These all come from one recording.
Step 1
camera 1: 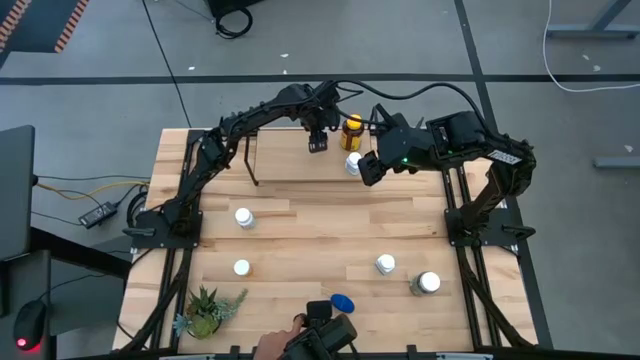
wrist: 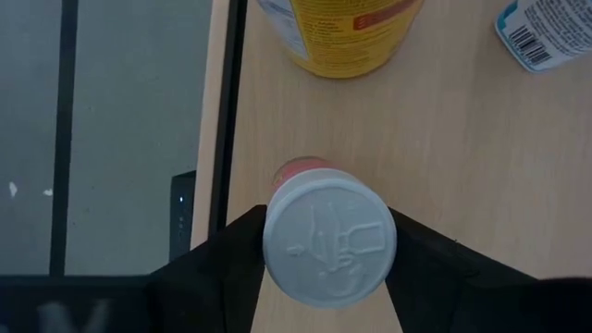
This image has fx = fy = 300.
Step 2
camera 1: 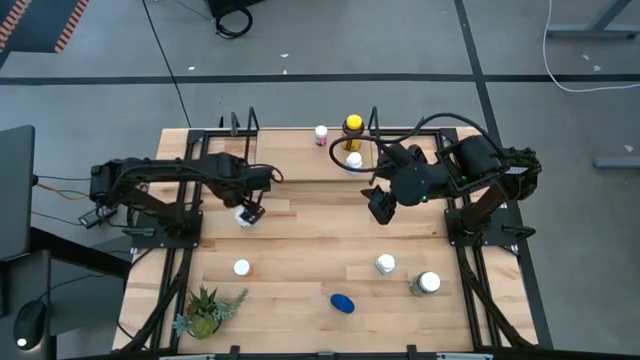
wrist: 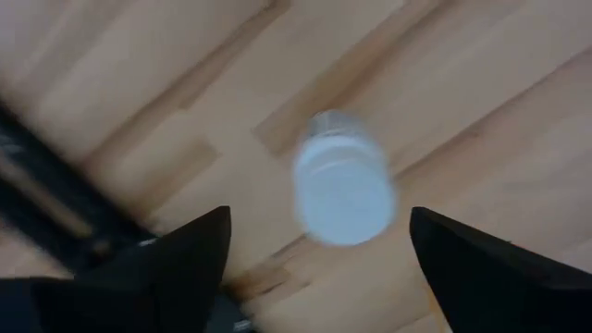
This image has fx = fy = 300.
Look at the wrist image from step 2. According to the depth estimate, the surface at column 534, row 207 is 9.1 inches from the camera.
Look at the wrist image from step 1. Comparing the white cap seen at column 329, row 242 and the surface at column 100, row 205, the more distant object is the surface at column 100, row 205.
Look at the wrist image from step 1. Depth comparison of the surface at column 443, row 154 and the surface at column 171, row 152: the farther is the surface at column 171, row 152.
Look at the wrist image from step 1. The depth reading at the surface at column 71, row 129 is 46.3 inches.
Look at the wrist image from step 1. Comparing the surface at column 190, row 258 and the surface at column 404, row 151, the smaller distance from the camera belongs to the surface at column 190, row 258.
